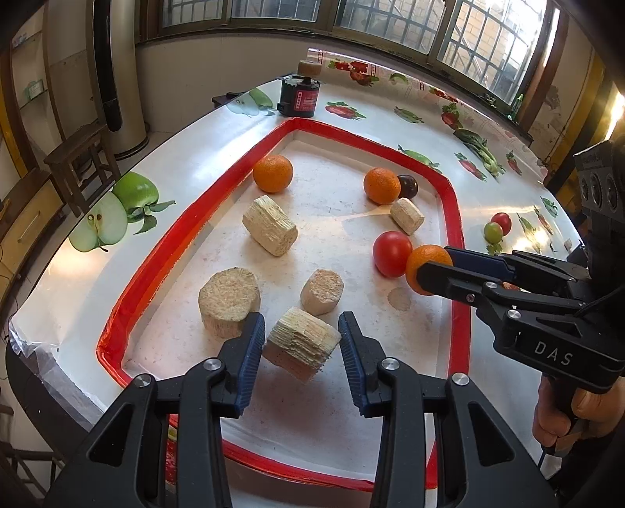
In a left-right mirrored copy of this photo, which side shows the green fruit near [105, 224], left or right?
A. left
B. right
B
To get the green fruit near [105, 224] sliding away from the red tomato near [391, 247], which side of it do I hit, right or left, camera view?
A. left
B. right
B
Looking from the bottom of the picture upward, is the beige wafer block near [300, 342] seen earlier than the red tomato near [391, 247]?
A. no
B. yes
B
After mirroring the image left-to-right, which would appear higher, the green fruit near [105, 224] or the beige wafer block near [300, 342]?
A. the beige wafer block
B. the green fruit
B
